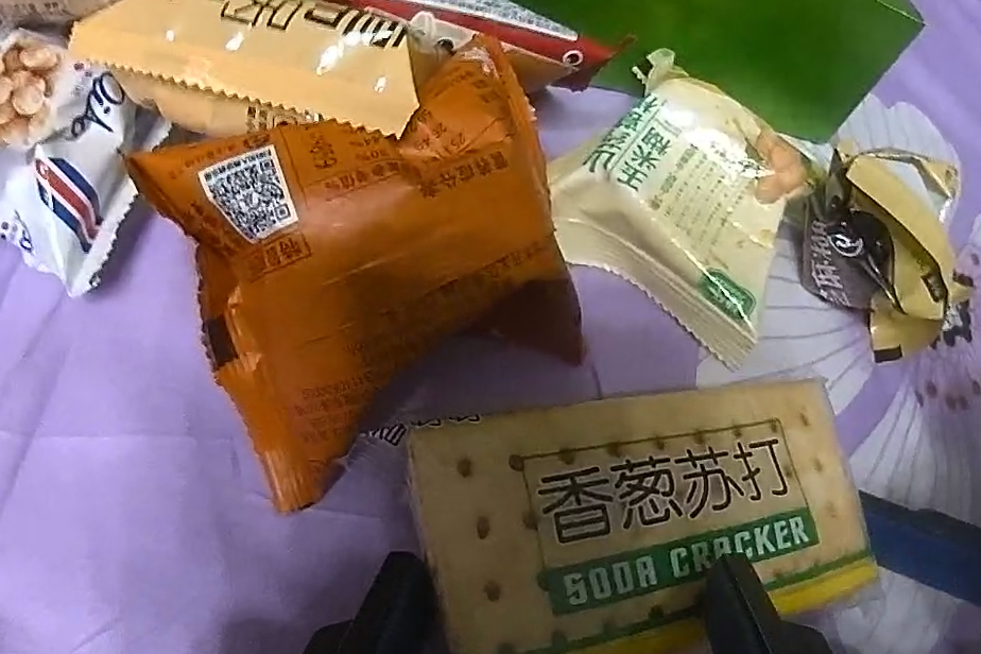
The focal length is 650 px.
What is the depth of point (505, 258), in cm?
11.0
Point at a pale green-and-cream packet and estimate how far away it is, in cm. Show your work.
Location: (673, 205)
Endpoints: (594, 138), (769, 267)
Span in the image = √((769 - 594)² + (267 - 138)²) = 217 px
Actual span ≈ 5.7 cm
Depth = focal length · actual span / span in the image = 650 · 5.7 / 217 = 17.1 cm
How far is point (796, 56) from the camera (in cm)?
19.6
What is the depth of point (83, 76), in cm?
11.1
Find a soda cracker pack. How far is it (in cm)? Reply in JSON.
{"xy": [641, 523], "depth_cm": 12.4}
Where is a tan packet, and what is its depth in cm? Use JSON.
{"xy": [259, 56], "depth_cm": 9.9}
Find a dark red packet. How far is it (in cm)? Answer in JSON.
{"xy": [514, 35], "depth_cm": 14.1}
